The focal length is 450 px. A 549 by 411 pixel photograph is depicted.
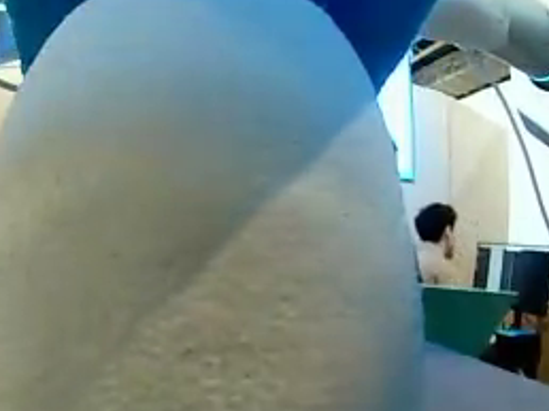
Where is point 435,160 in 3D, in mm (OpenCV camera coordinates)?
(939, -280, 2500)

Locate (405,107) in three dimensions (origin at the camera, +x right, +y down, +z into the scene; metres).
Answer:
(0.557, -0.415, 1.808)

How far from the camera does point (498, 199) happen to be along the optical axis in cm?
285.5

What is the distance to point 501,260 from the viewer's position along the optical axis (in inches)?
94.40

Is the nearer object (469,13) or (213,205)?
(213,205)

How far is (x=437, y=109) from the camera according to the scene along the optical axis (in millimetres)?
2557

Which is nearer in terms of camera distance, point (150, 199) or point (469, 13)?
point (150, 199)

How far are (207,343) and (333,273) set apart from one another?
0.061 feet

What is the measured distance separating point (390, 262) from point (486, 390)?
338mm

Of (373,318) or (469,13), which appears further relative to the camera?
(469,13)

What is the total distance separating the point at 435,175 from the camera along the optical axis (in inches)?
98.00

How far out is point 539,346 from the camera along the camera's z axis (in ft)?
6.95

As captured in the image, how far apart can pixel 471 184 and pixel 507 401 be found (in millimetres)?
2628

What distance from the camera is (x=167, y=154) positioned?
57mm

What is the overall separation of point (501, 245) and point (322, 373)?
8.909ft

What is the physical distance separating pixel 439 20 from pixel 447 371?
1.240 ft

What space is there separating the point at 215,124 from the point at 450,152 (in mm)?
2762

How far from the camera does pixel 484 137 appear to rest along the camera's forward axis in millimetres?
2802

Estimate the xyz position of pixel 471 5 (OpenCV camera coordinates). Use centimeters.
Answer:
(23.9, -23.6, 45.4)

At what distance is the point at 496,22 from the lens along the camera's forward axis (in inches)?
18.74

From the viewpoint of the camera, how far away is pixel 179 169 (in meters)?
0.06
